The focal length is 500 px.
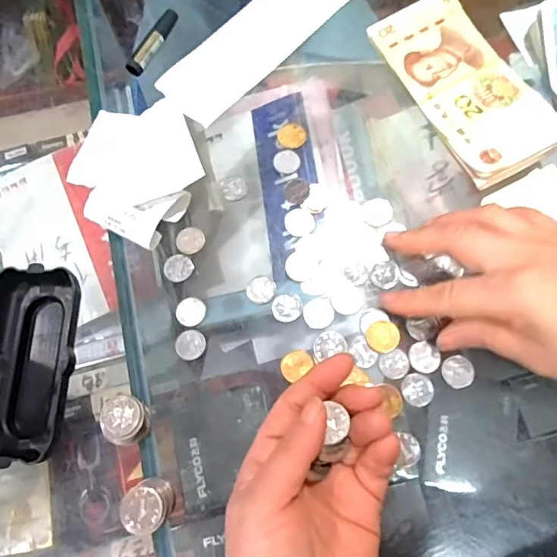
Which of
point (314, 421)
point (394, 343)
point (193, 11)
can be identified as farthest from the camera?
point (193, 11)

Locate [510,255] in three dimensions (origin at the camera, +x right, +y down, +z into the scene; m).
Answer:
(0.121, -0.012, 0.263)

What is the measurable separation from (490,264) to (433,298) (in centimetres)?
3.4

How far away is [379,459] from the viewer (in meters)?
0.24

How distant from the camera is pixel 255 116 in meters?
0.52

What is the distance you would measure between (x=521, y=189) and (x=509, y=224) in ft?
0.25

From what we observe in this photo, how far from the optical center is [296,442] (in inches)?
9.44

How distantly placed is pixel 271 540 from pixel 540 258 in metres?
0.19

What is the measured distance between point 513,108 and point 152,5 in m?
0.78

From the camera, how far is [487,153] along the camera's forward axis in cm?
33.1

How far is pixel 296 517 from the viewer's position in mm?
225

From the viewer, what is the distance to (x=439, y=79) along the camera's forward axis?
356mm

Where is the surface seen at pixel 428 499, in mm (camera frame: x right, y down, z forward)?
(102, 150, 342)

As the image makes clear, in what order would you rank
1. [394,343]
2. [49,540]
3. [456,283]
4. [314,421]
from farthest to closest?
[49,540], [394,343], [456,283], [314,421]

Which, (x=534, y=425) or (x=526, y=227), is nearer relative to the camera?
(x=526, y=227)

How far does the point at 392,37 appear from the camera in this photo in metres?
0.36

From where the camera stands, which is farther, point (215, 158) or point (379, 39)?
point (215, 158)

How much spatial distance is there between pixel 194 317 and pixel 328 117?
0.929 feet

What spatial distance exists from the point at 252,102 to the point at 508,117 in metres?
0.28

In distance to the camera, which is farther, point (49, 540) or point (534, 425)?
point (49, 540)

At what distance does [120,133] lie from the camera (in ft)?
1.17

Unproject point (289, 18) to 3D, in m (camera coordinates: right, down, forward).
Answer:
(0.008, -0.202, 0.391)

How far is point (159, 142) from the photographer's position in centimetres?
35.4
